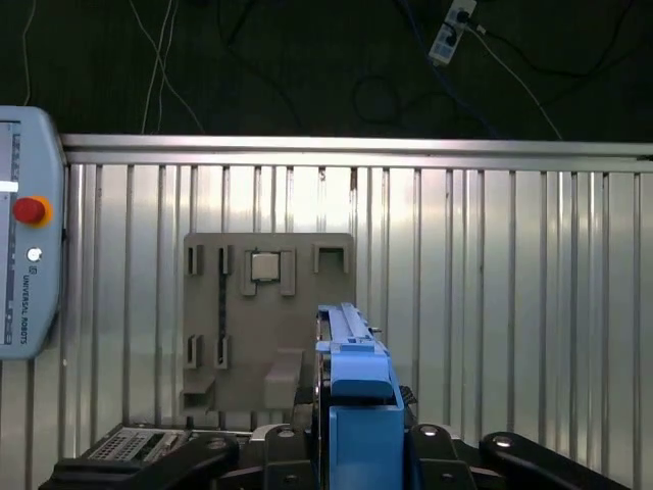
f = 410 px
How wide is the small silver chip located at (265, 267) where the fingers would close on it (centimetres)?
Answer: I'd estimate 3.3 centimetres.
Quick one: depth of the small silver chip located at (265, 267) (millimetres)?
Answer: I'd say 486 millimetres.
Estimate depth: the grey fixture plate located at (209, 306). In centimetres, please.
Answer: The depth is 49.3 centimetres.
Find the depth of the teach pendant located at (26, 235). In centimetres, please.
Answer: Depth: 46.8 centimetres.
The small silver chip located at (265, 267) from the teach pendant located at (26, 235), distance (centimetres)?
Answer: That's roughly 28.2 centimetres.
